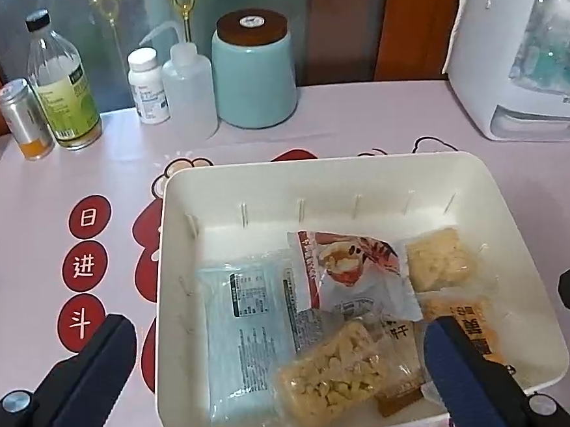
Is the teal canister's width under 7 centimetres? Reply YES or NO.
NO.
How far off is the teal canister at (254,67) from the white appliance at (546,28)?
Approx. 38.4 centimetres.
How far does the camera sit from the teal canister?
Approx. 44.7 centimetres.
